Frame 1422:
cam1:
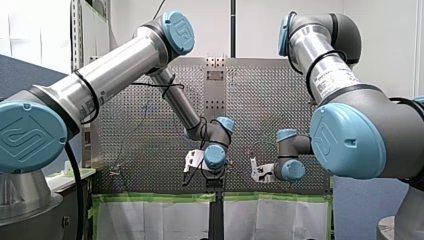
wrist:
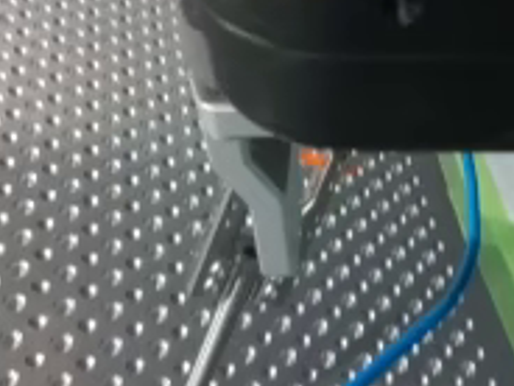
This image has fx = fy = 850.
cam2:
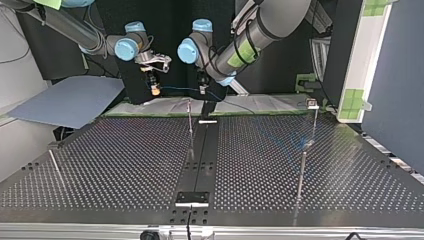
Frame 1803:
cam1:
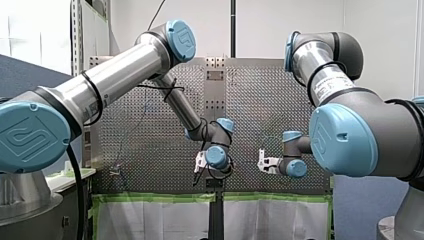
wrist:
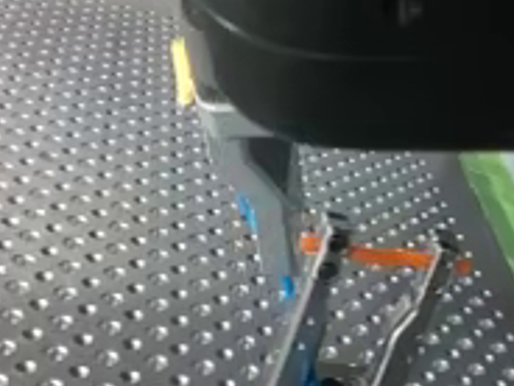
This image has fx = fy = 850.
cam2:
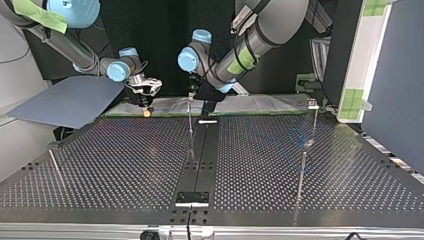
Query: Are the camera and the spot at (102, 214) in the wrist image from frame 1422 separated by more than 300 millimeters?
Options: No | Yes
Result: Yes
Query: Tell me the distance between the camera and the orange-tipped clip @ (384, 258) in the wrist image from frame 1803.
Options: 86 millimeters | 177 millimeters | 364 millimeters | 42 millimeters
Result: 177 millimeters
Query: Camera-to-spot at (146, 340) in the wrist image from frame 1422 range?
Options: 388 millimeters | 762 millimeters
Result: 388 millimeters
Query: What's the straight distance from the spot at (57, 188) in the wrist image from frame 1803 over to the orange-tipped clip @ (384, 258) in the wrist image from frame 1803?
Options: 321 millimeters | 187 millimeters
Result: 321 millimeters
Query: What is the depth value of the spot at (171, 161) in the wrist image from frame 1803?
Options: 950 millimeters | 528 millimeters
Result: 528 millimeters
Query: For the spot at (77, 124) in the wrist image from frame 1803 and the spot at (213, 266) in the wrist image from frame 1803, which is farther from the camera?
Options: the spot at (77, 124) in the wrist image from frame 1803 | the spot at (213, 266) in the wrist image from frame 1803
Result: the spot at (77, 124) in the wrist image from frame 1803
